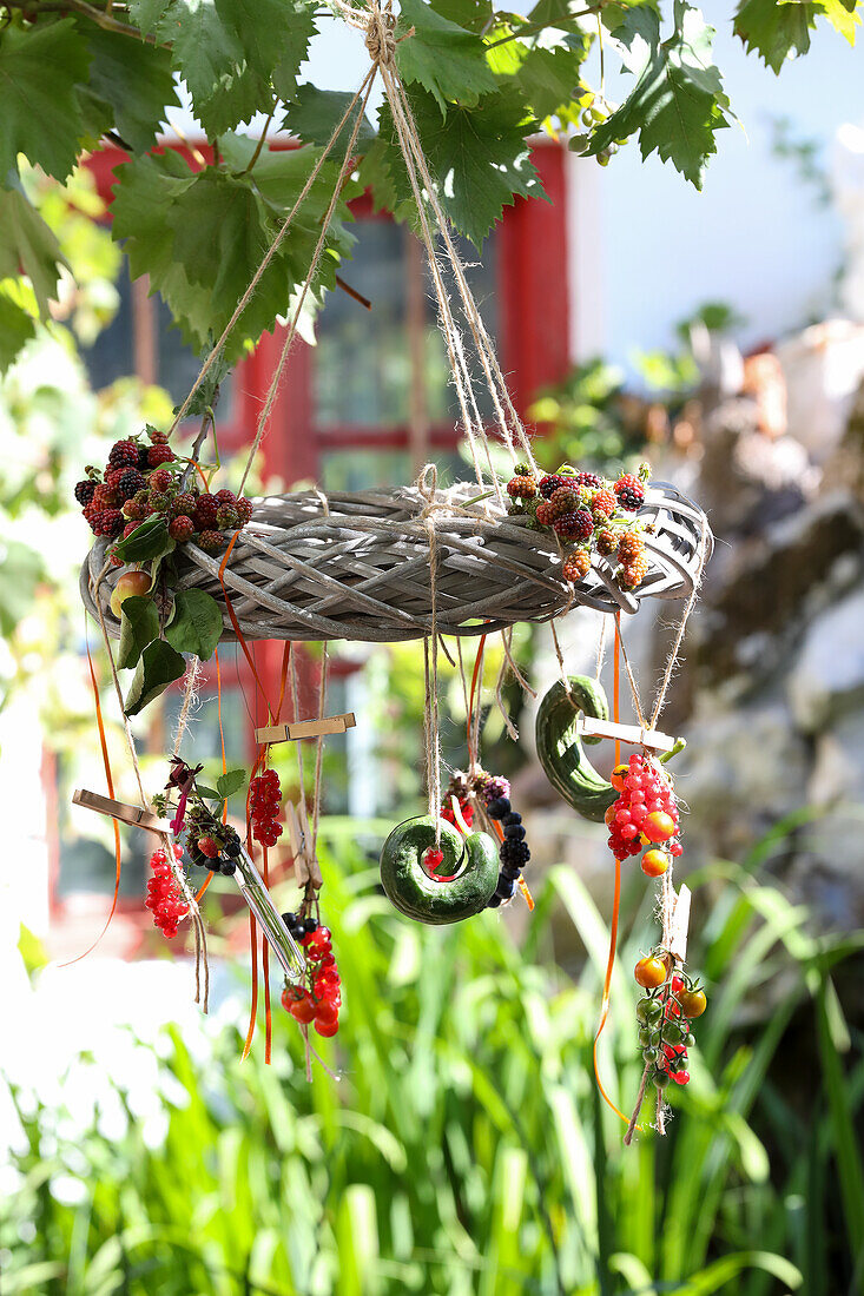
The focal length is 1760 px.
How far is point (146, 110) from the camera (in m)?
1.377
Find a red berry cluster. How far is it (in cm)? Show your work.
Pixel: (157, 494)
Opposite edges: (87, 475), (248, 521)
Size in pixels = √((248 − 87)² + (521 − 475)²) = 167 px
Actual size ≈ 10.6 cm
Depth = focal length × actual size / size in pixels = 1760 × 10.6 / 167 = 111.7 cm
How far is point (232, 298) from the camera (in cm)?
130.7
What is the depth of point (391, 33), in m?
1.138
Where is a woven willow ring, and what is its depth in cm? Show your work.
Pixel: (391, 568)
Opposite edges: (80, 583), (708, 553)
Size in pixels = √((708 − 80)² + (583 − 553)²) = 629 px
Actual size ≈ 38.6 cm
Depth = focal length × actual size / size in pixels = 1760 × 38.6 / 629 = 108.0 cm
